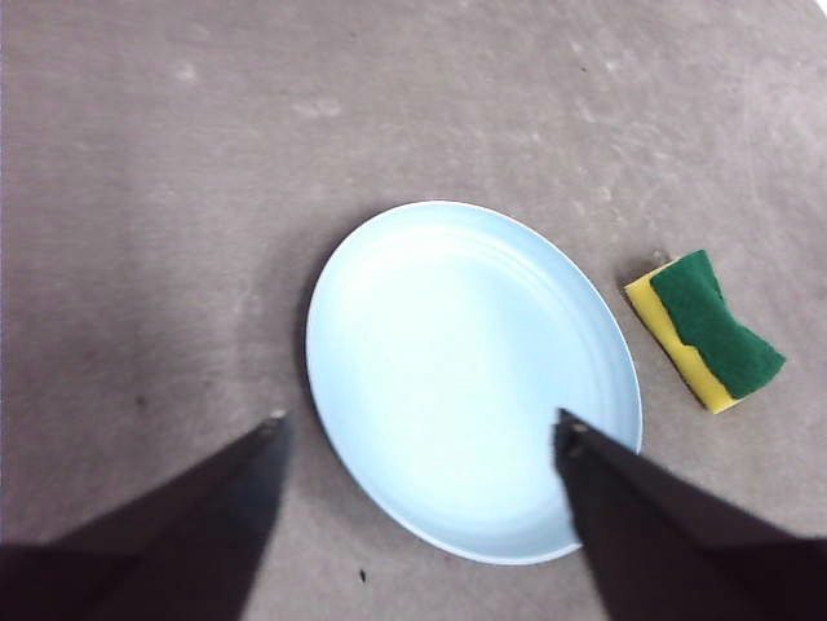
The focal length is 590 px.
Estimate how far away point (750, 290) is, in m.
0.501
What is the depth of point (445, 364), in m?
0.335
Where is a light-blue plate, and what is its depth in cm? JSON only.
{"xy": [455, 329], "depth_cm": 34.8}
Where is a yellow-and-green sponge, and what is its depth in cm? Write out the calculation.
Location: (721, 359)
Edges: (659, 268), (751, 391)
Apparent size = sqrt((751 - 659)**2 + (391 - 268)**2) = 154 px
Physical size ~ 10.2 cm
Depth = focal length * physical size / apparent size = 590 * 10.2 / 154 = 39.1 cm
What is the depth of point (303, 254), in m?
0.331
